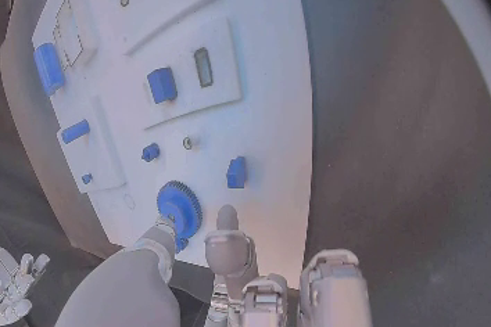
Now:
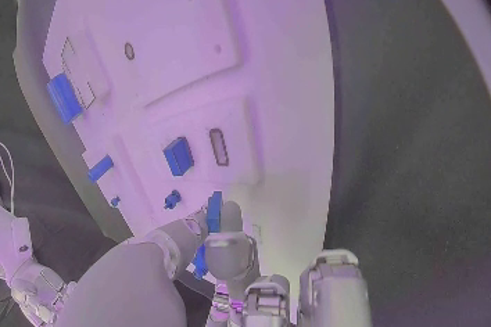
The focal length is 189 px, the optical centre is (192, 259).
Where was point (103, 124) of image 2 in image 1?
[83, 88]
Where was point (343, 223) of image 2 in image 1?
[326, 130]
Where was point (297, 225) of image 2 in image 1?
[282, 139]
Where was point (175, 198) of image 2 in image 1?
[153, 151]
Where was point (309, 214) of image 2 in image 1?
[294, 122]
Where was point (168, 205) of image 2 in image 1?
[145, 157]
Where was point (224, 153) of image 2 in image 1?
[208, 72]
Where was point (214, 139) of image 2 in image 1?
[199, 60]
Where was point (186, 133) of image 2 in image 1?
[171, 62]
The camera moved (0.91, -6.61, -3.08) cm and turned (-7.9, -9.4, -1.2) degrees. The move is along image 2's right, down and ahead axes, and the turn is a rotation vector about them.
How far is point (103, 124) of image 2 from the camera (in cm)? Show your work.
Same point in image 1: (83, 88)
Lens distortion: too large to triangulate
Depth by eye ≈ 21.4 cm
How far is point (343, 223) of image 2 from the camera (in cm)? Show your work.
Same point in image 1: (326, 130)
Lens distortion: too large to triangulate
Depth by eye ≈ 10.8 cm
